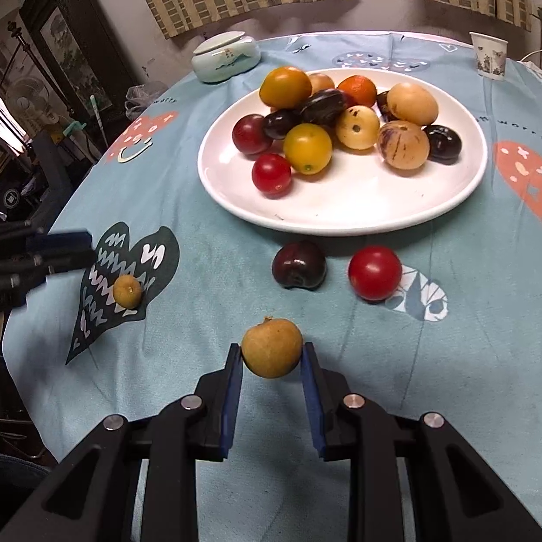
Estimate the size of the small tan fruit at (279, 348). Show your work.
Actual size: about 2.6 cm
Endpoints: (241, 344), (301, 351)
Apparent size = sqrt((301 - 241)^2 + (351 - 344)^2) = 60 px
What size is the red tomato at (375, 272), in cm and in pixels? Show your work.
Actual size: about 3.0 cm
Endpoints: (375, 245), (375, 301)
Apparent size = 301 - 245 = 56 px
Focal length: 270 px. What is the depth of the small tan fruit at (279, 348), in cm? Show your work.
Distance from the camera = focal length * actual size / apparent size = 270 * 2.6 / 60 = 11.7 cm
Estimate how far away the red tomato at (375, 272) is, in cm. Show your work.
Distance from the camera = focal length * actual size / apparent size = 270 * 3.0 / 56 = 14.5 cm
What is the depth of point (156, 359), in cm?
17.1
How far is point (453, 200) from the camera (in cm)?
12.4
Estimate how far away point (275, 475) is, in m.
0.118
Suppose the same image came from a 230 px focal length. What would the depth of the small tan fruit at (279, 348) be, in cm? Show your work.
Distance from the camera = focal length * actual size / apparent size = 230 * 2.6 / 60 = 10.0 cm
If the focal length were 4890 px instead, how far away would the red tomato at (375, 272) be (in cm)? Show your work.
Distance from the camera = focal length * actual size / apparent size = 4890 * 3.0 / 56 = 262.0 cm
